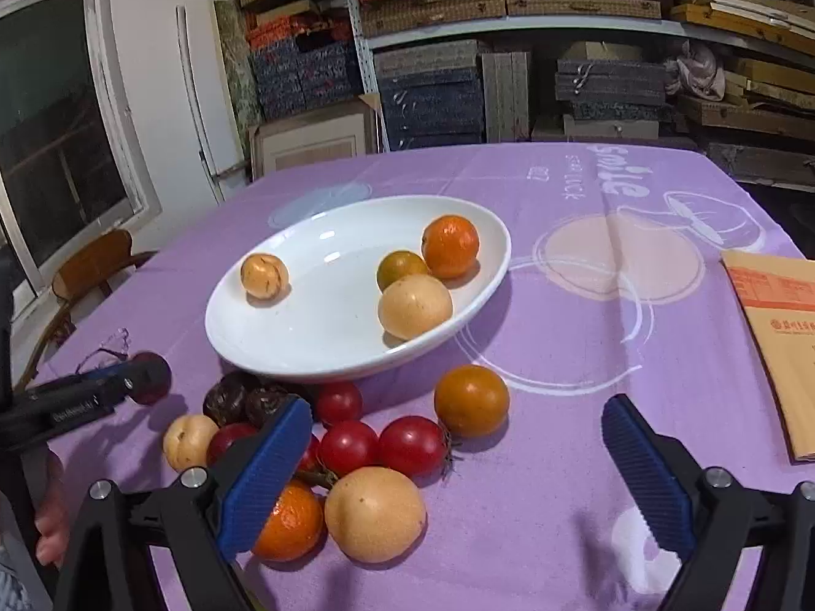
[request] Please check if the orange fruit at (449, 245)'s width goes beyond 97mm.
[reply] no
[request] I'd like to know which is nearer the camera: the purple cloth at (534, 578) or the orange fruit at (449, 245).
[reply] purple cloth
